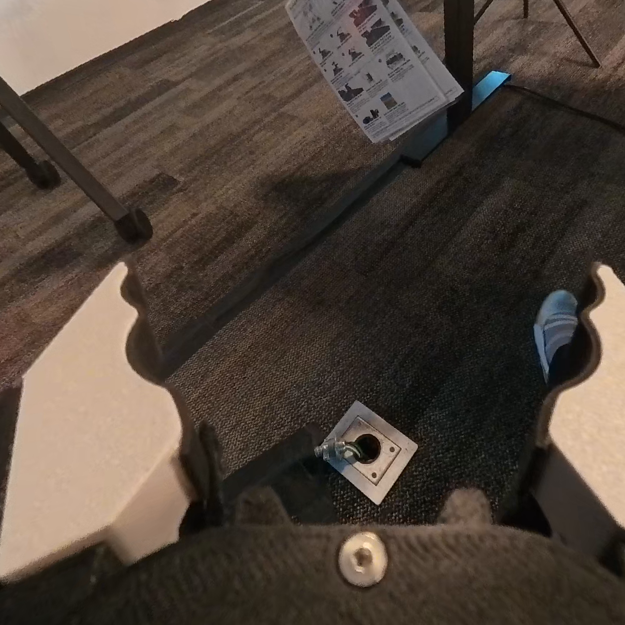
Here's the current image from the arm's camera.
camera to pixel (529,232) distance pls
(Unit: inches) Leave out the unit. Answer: 37
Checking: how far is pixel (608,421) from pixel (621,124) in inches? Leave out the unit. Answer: 57
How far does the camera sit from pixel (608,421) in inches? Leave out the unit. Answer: 3
